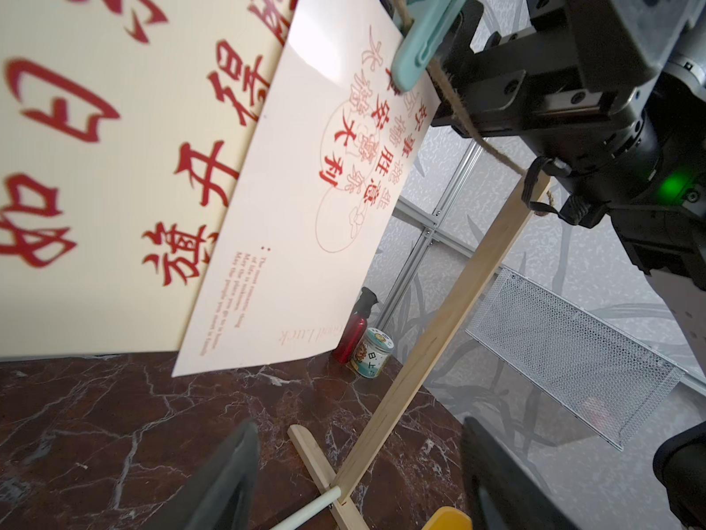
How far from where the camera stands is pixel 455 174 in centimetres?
89.9

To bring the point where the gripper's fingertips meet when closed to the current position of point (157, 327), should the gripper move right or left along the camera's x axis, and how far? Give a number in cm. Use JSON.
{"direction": "left", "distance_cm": 7.2}

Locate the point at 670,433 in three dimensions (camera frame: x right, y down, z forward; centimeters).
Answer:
(63.6, 31.5, 58.0)

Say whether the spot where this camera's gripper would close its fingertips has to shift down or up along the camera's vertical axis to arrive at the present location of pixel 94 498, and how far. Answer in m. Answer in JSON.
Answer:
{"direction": "down", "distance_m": 0.162}

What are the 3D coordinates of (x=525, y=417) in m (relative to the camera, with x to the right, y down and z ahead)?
(0.434, 0.358, 0.736)

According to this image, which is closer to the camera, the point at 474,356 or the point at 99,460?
the point at 99,460

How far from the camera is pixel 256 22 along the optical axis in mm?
92

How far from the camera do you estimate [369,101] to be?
136 millimetres

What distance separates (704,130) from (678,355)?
2.133 feet

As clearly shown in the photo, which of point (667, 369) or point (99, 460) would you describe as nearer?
point (99, 460)

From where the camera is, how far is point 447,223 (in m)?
0.93

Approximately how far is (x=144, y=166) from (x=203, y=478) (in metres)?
0.08

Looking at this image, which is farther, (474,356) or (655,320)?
(474,356)

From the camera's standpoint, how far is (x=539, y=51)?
156 millimetres

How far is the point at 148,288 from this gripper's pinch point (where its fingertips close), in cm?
8.3

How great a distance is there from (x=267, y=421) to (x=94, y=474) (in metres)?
0.21

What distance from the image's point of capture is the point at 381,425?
372 mm

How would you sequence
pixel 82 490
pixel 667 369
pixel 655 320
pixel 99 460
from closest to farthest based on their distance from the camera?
1. pixel 82 490
2. pixel 99 460
3. pixel 667 369
4. pixel 655 320

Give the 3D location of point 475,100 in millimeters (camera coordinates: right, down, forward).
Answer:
(72, -91, 172)

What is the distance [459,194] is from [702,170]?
77.0cm

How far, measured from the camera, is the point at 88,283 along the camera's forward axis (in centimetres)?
8.9

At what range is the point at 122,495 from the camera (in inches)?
12.03

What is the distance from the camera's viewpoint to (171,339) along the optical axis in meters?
0.11

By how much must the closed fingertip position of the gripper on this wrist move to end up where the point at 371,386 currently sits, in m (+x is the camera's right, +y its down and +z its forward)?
(0.043, 0.218, 0.607)

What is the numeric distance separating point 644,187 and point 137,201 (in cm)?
28.3

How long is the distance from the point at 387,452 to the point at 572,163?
0.53 metres

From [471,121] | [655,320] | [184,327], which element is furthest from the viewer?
[655,320]
